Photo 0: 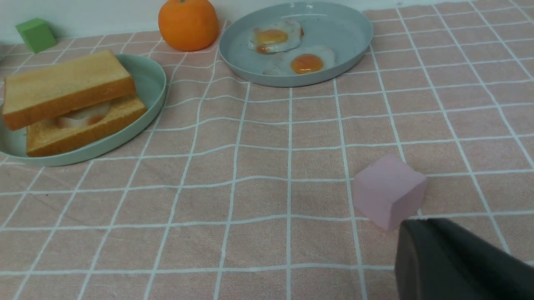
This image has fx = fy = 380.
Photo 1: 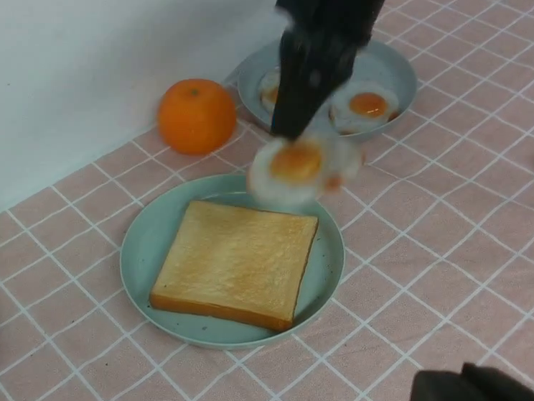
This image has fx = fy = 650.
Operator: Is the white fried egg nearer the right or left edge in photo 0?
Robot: left
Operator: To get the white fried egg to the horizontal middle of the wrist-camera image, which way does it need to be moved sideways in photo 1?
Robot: left
